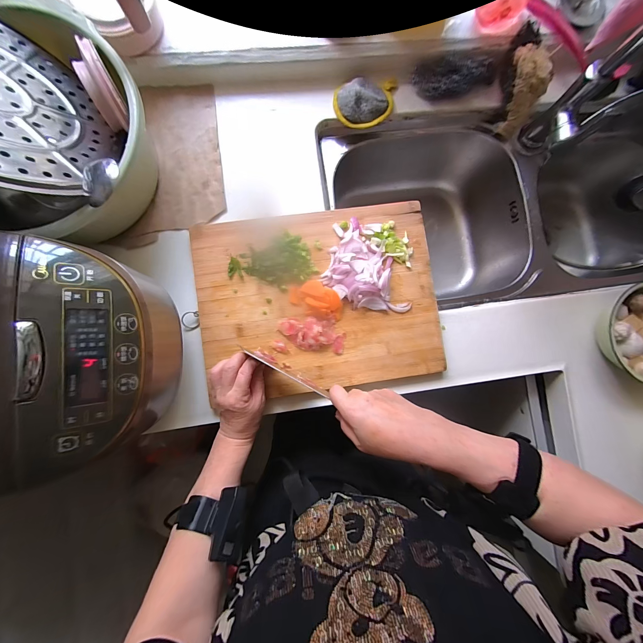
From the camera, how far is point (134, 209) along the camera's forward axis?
1.482 feet

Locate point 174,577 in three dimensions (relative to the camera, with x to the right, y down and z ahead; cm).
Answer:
(-15.7, 27.4, 29.3)

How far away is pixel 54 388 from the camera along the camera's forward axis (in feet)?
0.80

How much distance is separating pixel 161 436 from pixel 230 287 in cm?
71.8

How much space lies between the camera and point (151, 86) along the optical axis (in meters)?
0.47

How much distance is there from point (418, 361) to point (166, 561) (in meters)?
0.42

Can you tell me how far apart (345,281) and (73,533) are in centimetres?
86.0

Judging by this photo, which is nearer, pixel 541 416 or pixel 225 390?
pixel 225 390

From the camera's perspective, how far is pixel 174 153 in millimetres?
472

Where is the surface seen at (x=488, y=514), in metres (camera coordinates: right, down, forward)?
(0.177, 0.205, 0.290)

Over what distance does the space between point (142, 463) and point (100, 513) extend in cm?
14.3

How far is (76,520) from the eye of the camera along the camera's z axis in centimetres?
65.5

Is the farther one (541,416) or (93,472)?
(93,472)

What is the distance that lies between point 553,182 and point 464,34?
39.3cm

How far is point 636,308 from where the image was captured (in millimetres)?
481

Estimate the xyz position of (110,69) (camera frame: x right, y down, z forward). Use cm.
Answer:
(-26.7, -31.9, 34.7)

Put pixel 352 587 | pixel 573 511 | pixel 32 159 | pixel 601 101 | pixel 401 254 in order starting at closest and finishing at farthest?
pixel 352 587, pixel 573 511, pixel 32 159, pixel 401 254, pixel 601 101

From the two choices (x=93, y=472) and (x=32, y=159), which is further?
(x=93, y=472)

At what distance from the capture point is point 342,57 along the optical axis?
1.518 ft

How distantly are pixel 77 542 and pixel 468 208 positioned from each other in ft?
4.17

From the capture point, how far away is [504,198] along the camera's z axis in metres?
0.61

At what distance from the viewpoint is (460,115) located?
0.52 meters

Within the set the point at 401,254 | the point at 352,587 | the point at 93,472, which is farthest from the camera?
the point at 93,472
